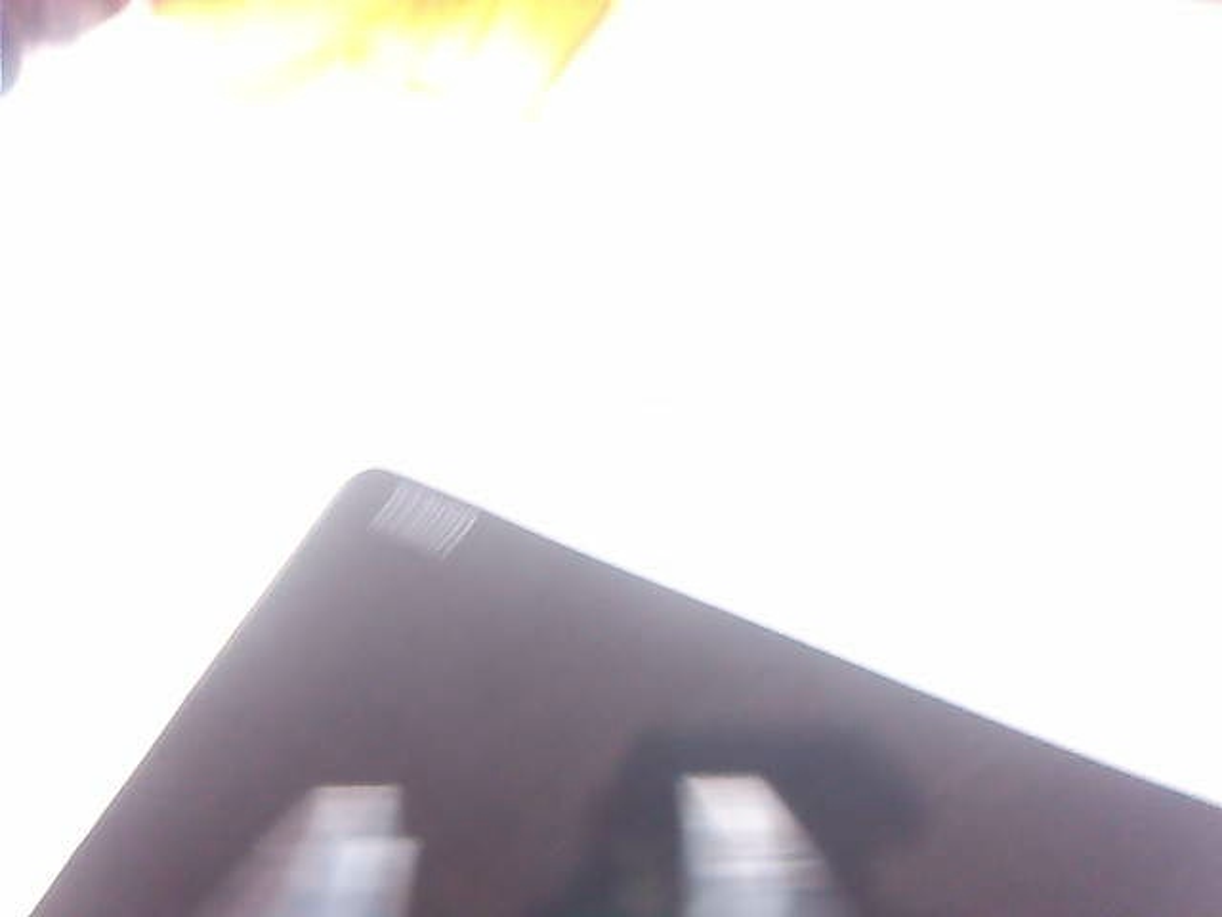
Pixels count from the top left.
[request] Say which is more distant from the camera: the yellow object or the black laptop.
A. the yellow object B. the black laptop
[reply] A. the yellow object
